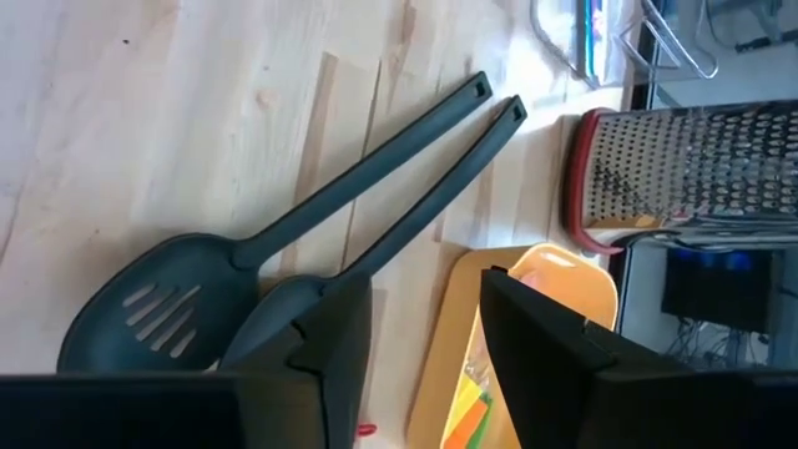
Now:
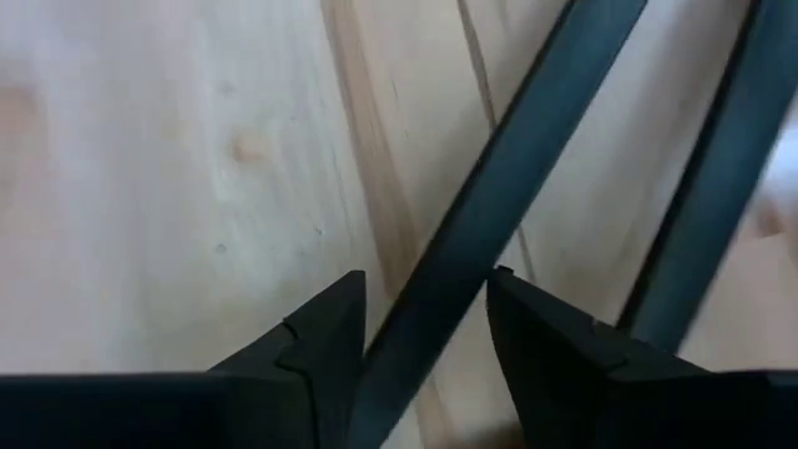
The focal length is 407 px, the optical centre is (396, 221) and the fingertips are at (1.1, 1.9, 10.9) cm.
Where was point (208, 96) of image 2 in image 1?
[257, 65]
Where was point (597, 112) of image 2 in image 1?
[404, 168]
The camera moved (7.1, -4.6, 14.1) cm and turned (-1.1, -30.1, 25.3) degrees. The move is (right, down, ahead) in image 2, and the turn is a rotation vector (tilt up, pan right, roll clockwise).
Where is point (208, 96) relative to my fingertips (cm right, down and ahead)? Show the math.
Match in image 1: (257, 65)
Lens distortion: small
Without the rotation = (257, 65) rotated by (1.1, 30.1, -25.3) degrees = (418, 92)
Parallax in x = 418 - 208 = 210 px
Pixels from centre = 418 - 396 = 22 px
Depth = (focal length * move right - pixels from centre * move ahead) / parallax = (407 * 7.1 - 22 * 14.1) / 210 = (2889.7 - 310.2) / 210 = 2579.5 / 210 = 12.3 cm
Right of the camera = (x - centre x) * depth / focal length = (208 - 396) * 12.3 / 407 = -5.7 cm
Down from the camera = (y - centre y) * depth / focal length = (96 - 221) * 12.3 / 407 = -3.8 cm
From the fingertips = (right, down, depth) - fingertips = (-5.7, -3.8, 12.3) - (1.1, 1.9, 10.9) = (-6.8, -5.7, 1.4) cm
If I closed now, would that point be between the fingertips? no
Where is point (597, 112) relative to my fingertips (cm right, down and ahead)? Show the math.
Match in image 1: (404, 168)
Lens distortion: small, but the point shifts too little to triangulate reliably
Depth ~ 13.1 cm
Right of the camera = (x - centre x) * depth / focal length = (597 - 396) * 13.1 / 407 = 6.5 cm
Down from the camera = (y - centre y) * depth / focal length = (112 - 221) * 13.1 / 407 = -3.5 cm
From the fingertips = (right, down, depth) - fingertips = (6.5, -3.5, 13.1) - (1.1, 1.9, 10.9) = (5.4, -5.4, 2.2) cm
If I closed now, would that point be between the fingertips? no
